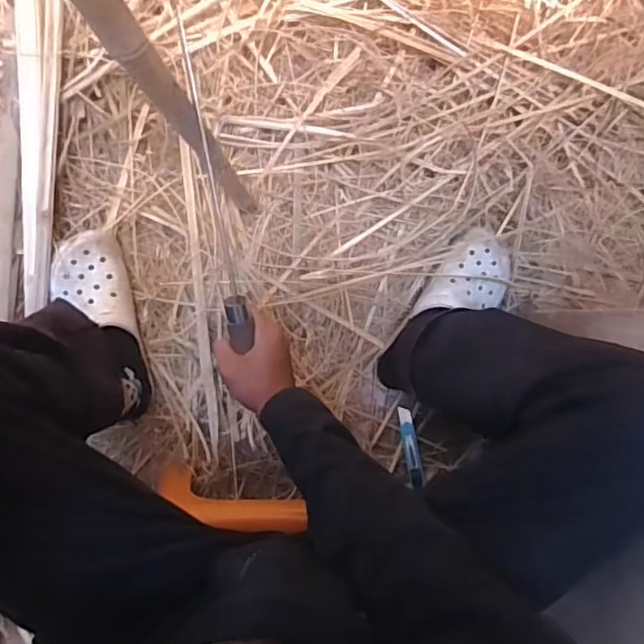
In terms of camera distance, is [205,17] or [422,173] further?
[422,173]

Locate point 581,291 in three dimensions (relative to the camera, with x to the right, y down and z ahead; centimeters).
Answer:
(39.4, -4.6, 85.2)

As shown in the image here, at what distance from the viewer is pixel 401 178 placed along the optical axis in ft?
2.636

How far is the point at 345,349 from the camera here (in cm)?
84.6

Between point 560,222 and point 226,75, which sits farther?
point 560,222

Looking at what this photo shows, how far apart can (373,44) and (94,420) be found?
594mm

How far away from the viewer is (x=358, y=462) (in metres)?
0.500

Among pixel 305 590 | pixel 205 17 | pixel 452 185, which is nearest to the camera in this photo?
pixel 305 590

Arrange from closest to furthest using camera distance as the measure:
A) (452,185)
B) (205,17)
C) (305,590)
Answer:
(305,590), (205,17), (452,185)

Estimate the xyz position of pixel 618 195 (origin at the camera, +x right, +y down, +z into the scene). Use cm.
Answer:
(44.4, -18.9, 84.3)

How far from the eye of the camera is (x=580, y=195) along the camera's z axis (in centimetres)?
84.6

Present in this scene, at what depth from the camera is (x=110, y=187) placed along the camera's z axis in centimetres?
78.9

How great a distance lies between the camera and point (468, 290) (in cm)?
80.0

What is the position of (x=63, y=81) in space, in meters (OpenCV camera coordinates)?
(-0.335, -0.312, 0.730)

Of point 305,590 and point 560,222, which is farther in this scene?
point 560,222

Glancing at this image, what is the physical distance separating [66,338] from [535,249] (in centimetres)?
66.1

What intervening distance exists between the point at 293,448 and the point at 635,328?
364 millimetres

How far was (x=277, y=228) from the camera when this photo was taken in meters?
0.814

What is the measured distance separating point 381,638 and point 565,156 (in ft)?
2.324

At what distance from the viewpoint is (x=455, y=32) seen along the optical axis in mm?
787

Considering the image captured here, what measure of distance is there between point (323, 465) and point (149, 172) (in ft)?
1.661

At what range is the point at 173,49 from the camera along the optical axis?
29.61 inches

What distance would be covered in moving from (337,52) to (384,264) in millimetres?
298
